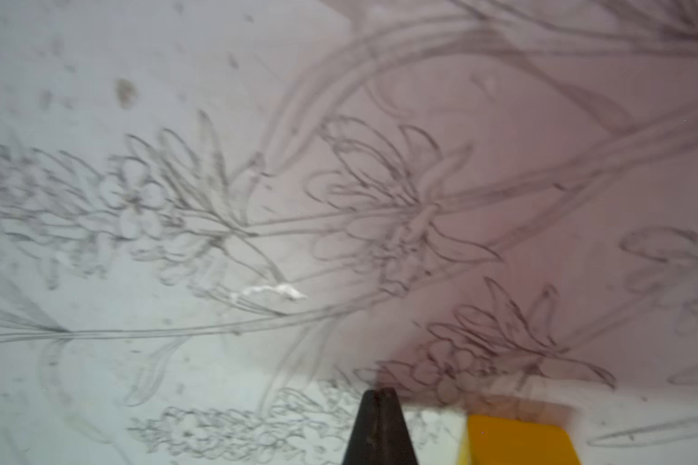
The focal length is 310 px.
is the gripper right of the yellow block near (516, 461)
No
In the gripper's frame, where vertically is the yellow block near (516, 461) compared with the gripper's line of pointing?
6 millimetres down
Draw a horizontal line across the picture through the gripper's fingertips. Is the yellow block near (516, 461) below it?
Yes
